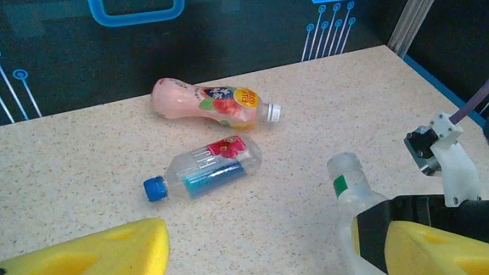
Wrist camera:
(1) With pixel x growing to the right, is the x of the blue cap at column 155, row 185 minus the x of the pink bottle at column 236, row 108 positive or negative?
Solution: negative
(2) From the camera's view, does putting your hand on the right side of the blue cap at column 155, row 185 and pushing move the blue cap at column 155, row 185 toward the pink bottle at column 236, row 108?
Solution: no
